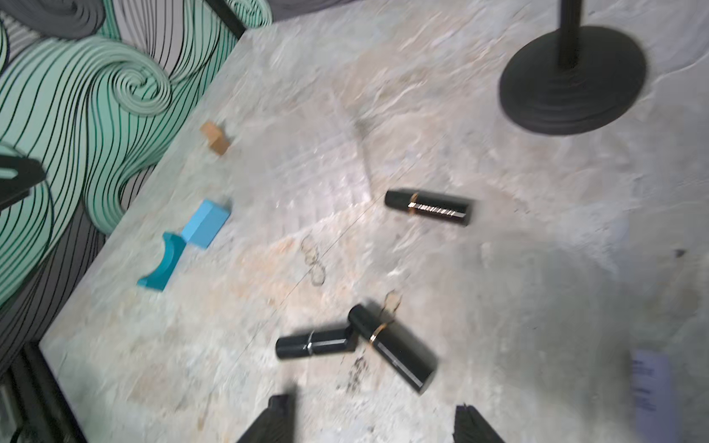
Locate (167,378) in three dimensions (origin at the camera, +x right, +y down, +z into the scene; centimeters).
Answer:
(-21.2, 16.6, 34.3)

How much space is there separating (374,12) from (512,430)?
418mm

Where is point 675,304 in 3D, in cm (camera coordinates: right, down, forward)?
(18.5, 4.4, 15.9)

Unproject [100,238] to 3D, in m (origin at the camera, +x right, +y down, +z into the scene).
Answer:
(-0.483, 0.029, 0.566)

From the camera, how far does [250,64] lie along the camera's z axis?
467 millimetres

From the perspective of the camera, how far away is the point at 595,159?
19.5 centimetres

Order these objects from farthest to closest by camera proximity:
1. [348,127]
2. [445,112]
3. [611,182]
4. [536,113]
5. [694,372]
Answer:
[348,127] > [445,112] > [536,113] > [611,182] > [694,372]

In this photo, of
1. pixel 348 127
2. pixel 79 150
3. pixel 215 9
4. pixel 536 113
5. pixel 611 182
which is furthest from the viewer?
pixel 215 9

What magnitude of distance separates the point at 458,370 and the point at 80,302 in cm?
59.5

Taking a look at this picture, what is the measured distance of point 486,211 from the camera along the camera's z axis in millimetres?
222

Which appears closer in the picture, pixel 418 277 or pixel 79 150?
pixel 418 277

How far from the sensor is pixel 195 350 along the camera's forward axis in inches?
13.14

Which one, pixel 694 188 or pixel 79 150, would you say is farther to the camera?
pixel 79 150

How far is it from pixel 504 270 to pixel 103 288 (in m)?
0.572

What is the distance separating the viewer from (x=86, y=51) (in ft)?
1.669

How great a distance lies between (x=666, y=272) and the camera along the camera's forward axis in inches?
6.47

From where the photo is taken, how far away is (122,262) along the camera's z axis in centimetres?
46.4

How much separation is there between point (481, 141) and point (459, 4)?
160 mm

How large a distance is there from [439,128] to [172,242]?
36.5 centimetres

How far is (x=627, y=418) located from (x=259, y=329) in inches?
11.21

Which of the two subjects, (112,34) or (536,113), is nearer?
(536,113)

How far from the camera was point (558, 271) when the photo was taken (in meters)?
0.190

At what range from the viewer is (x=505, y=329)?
0.645 ft
